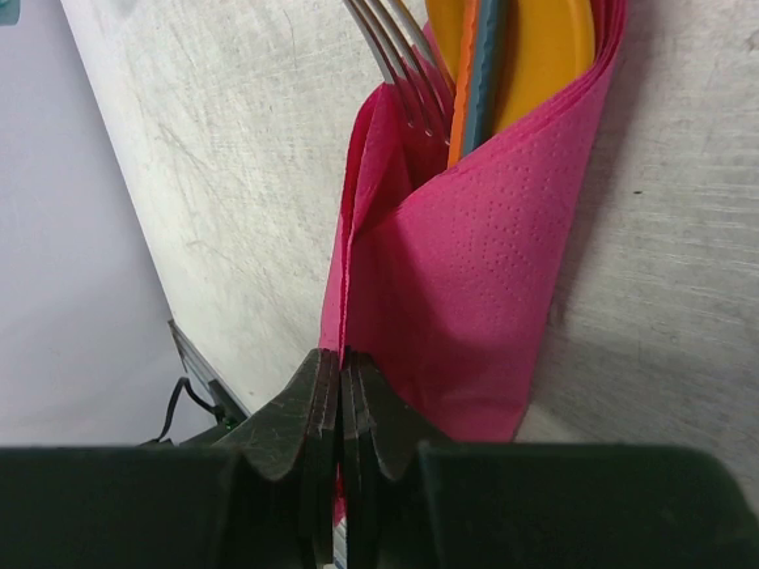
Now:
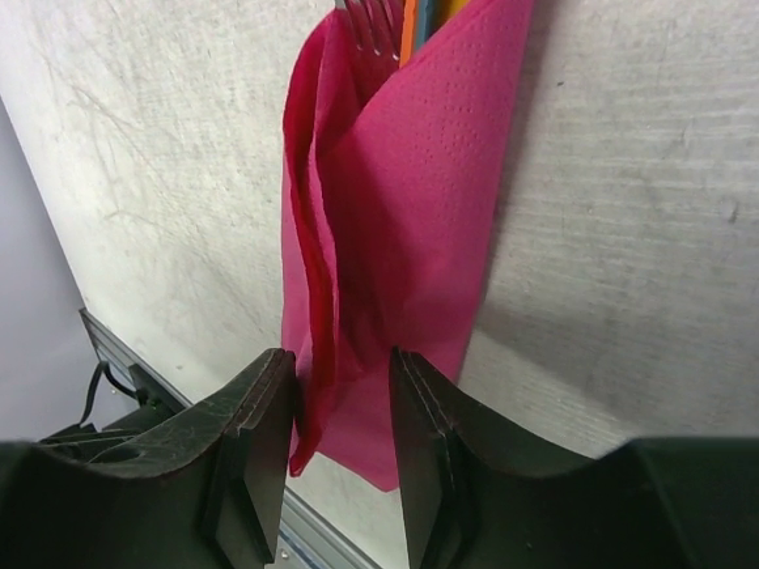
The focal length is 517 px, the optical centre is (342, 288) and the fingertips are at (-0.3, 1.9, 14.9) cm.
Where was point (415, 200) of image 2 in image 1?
[456, 303]
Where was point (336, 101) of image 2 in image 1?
[385, 179]
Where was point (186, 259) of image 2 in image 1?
[255, 297]
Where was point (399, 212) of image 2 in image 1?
[441, 308]
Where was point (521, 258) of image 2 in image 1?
[589, 375]
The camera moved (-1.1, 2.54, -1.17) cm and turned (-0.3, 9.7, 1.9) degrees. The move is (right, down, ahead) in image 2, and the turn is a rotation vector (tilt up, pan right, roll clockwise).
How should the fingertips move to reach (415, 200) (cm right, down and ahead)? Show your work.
In image 1: (456, 303)
Lens distortion: small
Without the rotation = (456, 303) rotated by (0.3, -9.7, -1.9) degrees = (367, 298)
Shift in y = 298 - 200 = 98 px
Pixels from centre = 298 - 288 = 10 px
Depth = (focal length * move down - pixels from centre * move ahead) / shift = (517 * 2.54 - 10 * (-1.17)) / 98 = (1313.18 - (-11.7)) / 98 = 1324.88 / 98 = 13.5 cm
Right of the camera = (x - centre x) * depth / focal length = (415 - 342) * 13.5 / 517 = 1.9 cm
Down from the camera = (y - centre y) * depth / focal length = (200 - 288) * 13.5 / 517 = -2.3 cm
Offset = (right, down, depth) - fingertips = (1.9, -2.3, 13.5) - (-0.3, 1.9, 14.9) = (2.2, -4.2, -1.4) cm
Between the fingers? no
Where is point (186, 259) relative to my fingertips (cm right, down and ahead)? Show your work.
In image 1: (255, 297)
Lens distortion: small
Without the rotation = (255, 297) rotated by (0.3, -9.7, -1.9) degrees = (162, 299)
Shift in y = 299 - 259 = 40 px
Pixels from centre = 299 - 288 = 11 px
Depth = (focal length * move down - pixels from centre * move ahead) / shift = (517 * 2.54 - 11 * (-1.17)) / 40 = (1313.18 - (-12.87)) / 40 = 1326.05 / 40 = 33.2 cm
Right of the camera = (x - centre x) * depth / focal length = (186 - 342) * 33.2 / 517 = -10.0 cm
Down from the camera = (y - centre y) * depth / focal length = (259 - 288) * 33.2 / 517 = -1.9 cm
Offset = (right, down, depth) - fingertips = (-10.0, -1.9, 33.2) - (-0.3, 1.9, 14.9) = (-9.7, -3.8, 18.3) cm
Between the fingers? no
